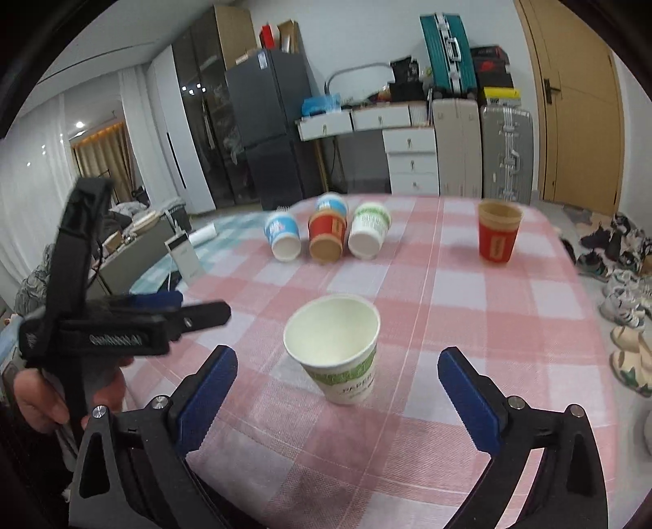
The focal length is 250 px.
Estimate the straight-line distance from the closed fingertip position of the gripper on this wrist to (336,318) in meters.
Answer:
0.091

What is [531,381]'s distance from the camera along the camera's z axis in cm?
18.0

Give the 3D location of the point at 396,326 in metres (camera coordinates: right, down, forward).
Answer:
(0.071, 0.053, 0.288)

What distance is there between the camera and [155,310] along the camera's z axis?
13.0cm

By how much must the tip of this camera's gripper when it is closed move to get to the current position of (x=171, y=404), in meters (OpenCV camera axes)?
(-0.058, 0.006, -0.064)

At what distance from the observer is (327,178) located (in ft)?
6.950

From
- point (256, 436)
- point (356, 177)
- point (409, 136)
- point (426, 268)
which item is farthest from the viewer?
point (356, 177)

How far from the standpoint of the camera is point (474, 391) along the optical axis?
7.8cm

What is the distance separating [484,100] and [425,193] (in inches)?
33.14

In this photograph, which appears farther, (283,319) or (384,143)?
(384,143)

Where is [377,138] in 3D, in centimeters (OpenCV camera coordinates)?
(36.4, -126.6, 192.8)

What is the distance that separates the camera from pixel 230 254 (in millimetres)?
547

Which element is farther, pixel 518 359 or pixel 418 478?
pixel 518 359

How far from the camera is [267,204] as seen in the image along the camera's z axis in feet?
7.279

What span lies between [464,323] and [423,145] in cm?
154.7

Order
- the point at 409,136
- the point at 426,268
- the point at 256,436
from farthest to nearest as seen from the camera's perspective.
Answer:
the point at 409,136
the point at 426,268
the point at 256,436

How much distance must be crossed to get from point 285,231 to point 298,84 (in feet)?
6.606

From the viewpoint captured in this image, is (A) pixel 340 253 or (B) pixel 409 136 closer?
(A) pixel 340 253

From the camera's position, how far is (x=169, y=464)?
41 mm

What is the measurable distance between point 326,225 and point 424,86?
1598mm

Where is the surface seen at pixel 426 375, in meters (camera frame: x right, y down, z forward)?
(0.090, 0.094, 0.226)

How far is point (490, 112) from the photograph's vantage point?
105.5 cm

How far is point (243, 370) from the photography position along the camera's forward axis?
27.5 cm

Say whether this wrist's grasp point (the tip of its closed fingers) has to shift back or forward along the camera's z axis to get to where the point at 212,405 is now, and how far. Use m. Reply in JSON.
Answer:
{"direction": "back", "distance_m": 0.045}

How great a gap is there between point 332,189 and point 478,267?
2060 millimetres

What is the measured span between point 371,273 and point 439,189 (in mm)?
1500

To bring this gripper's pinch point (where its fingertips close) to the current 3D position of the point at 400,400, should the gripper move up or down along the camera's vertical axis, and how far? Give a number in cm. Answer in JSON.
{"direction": "down", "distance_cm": 7.5}
